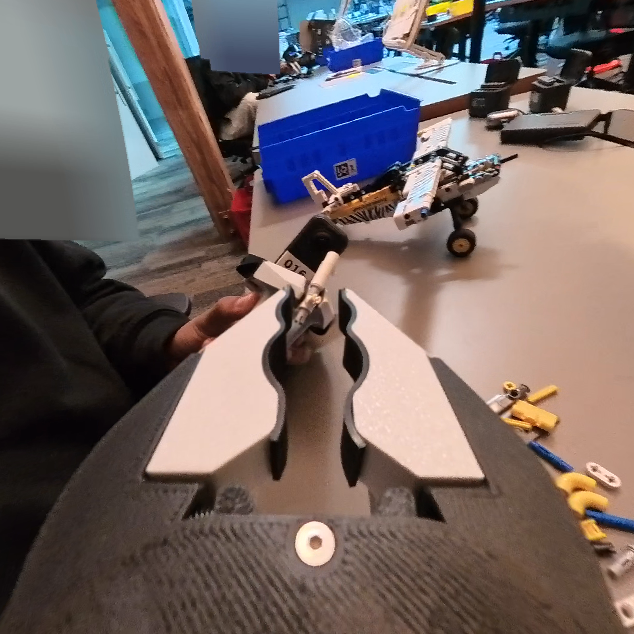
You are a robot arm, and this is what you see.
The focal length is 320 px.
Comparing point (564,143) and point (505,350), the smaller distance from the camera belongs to point (505,350).
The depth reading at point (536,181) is 46.0 centimetres.
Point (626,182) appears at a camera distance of 40.8 centimetres.
